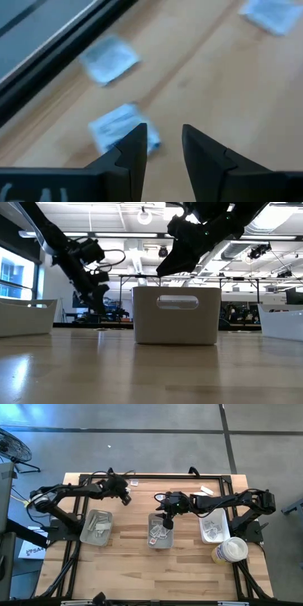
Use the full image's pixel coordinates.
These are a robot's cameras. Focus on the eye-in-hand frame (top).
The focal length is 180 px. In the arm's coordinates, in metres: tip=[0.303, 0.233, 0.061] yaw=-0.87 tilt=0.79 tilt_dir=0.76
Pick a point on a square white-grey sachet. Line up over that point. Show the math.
Square white-grey sachet: pixel (117, 126)
Where the gripper would land: (167, 151)
Error right in the picture ≈ -0.044 m
Error up in the picture ≈ 0.023 m
Picture right, in the arm's axes = (cos(yaw), sin(yaw)) = (cos(-0.87), sin(-0.87)) = (0.645, -0.764)
Picture up, in the arm's axes = (-sin(yaw), cos(yaw)) = (0.764, 0.645)
Move = error right × picture right + error up × picture up = -0.044 × (0.645, -0.764) + 0.023 × (0.764, 0.645) = (-0.011, 0.048) m
New position = tip + move = (0.303, 0.233) + (-0.011, 0.048) = (0.292, 0.281) m
Length of the move = √((-0.011)² + 0.048²) = 0.049 m
Lined up before the move (within 0.02 m)? 0.049 ≥ 0.02, so no
